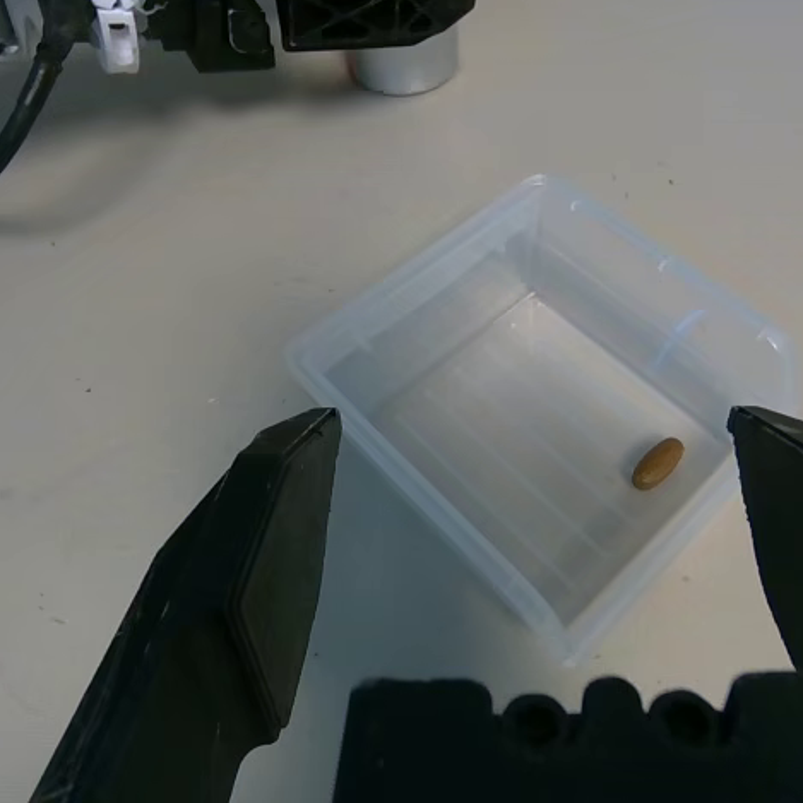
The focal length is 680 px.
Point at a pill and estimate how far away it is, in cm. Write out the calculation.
Pixel: (658, 463)
Opposite edges: (634, 487), (680, 441)
Span in pixels = sqrt((680 - 634)**2 + (487 - 441)**2) = 65 px
Physical span ~ 2.1 cm
Distance = focal length * physical span / span in pixels = 680 * 2.1 / 65 = 22.0 cm
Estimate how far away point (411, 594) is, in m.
0.198
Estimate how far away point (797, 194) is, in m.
0.285
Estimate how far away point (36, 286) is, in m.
0.262
